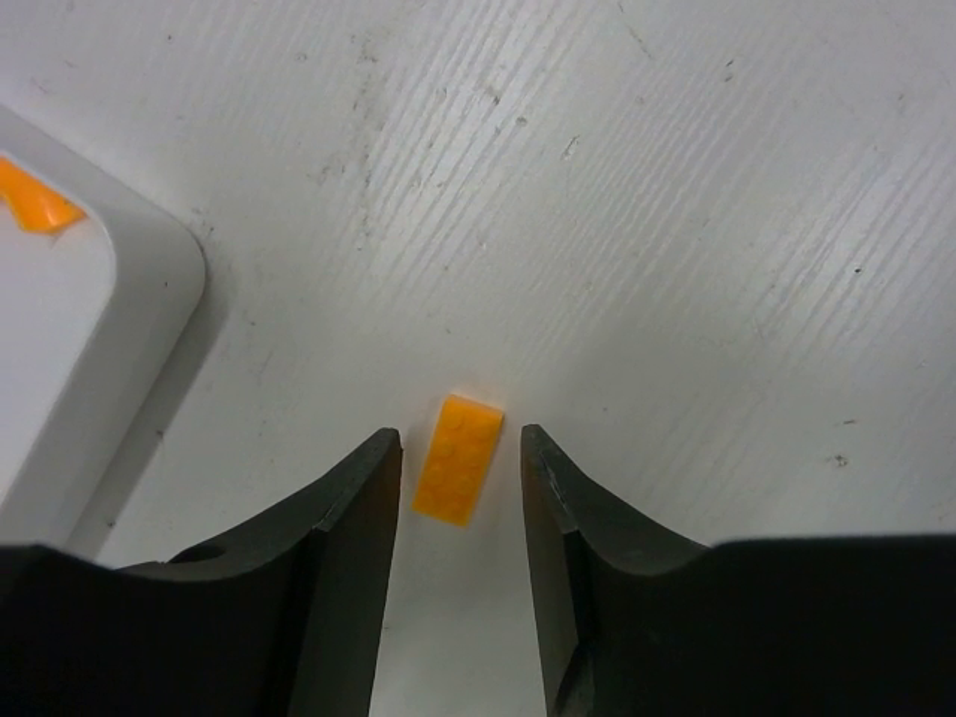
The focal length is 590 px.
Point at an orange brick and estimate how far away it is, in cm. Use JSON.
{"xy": [469, 426], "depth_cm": 15.6}
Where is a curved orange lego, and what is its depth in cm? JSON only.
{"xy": [38, 208], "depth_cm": 15.7}
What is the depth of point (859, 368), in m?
0.155
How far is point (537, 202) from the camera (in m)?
0.156
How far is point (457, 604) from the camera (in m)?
0.171
